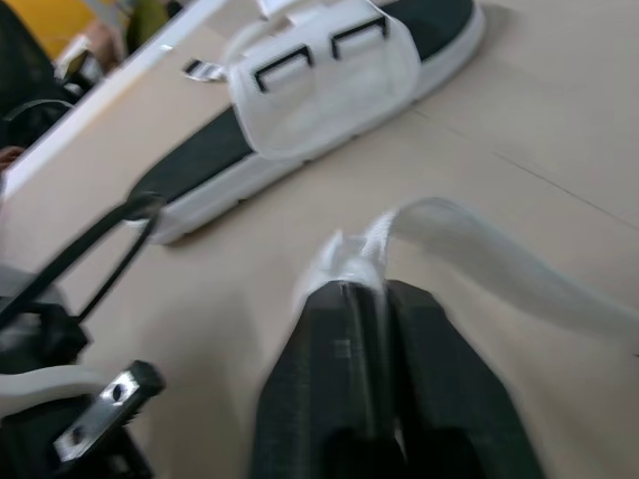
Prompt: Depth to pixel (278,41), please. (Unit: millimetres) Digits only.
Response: 255

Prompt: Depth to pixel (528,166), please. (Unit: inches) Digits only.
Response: 8.3

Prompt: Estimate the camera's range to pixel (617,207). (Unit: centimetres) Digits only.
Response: 17.5

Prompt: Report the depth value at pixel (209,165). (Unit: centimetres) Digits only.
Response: 30.8

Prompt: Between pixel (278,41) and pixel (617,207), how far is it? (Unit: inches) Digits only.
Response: 7.7

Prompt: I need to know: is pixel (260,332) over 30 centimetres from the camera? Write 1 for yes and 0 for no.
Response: 0

